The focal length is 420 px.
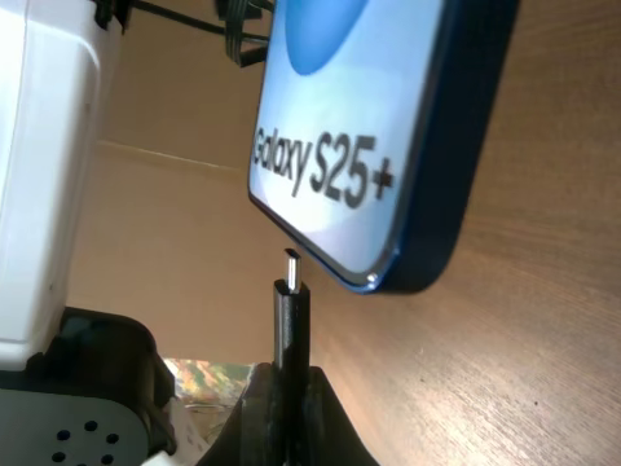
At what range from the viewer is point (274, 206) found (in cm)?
8.3

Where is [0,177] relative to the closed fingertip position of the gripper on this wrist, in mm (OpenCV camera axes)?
(-136, -59, 87)

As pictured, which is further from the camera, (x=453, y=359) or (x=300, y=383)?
(x=453, y=359)

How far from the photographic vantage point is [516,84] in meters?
0.383

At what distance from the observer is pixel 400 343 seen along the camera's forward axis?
0.484 m

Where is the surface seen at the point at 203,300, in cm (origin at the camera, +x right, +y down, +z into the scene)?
(-21.7, 13.8, 84.6)

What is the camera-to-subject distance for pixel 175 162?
783 mm

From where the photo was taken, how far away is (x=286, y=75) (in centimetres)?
8.7

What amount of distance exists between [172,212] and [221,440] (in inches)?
30.79

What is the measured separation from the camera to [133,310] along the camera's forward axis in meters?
0.803

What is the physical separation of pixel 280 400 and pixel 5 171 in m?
0.178

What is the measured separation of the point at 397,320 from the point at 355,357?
0.112 m

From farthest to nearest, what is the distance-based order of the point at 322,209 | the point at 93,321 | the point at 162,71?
the point at 162,71 → the point at 93,321 → the point at 322,209

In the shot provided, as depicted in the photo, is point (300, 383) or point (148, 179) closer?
point (300, 383)

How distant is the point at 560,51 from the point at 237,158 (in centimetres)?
58.8

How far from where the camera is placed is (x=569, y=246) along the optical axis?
30.9 cm

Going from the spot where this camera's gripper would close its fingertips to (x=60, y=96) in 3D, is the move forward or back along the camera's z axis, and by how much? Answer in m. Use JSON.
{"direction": "forward", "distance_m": 0.085}

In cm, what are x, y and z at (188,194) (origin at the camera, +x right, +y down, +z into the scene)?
(-23.6, -7.3, 80.1)

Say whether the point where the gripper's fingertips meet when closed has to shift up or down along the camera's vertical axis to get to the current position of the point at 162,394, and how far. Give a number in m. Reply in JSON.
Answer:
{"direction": "down", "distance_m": 0.072}

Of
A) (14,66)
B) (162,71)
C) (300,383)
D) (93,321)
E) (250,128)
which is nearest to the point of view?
(300,383)

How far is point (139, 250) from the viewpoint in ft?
2.587

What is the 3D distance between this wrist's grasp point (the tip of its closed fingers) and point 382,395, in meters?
0.445

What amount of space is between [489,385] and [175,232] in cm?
62.3

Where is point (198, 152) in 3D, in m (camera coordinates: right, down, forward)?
(-0.214, -0.154, 0.793)

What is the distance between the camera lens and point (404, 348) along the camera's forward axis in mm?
475

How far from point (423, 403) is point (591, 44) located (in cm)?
34.7

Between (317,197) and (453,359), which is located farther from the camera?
(453,359)
